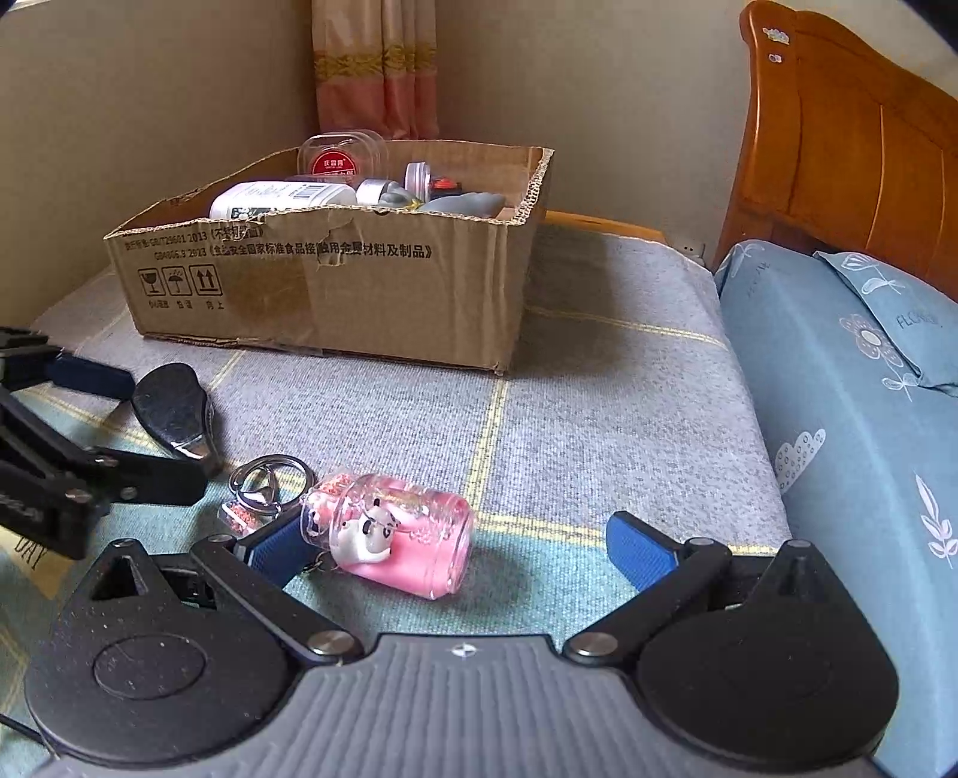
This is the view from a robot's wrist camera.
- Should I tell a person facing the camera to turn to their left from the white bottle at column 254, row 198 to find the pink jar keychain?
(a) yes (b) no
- a
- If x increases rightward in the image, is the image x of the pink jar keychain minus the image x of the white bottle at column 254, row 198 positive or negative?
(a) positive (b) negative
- a
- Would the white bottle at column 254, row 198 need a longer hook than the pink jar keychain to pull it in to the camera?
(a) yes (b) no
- a
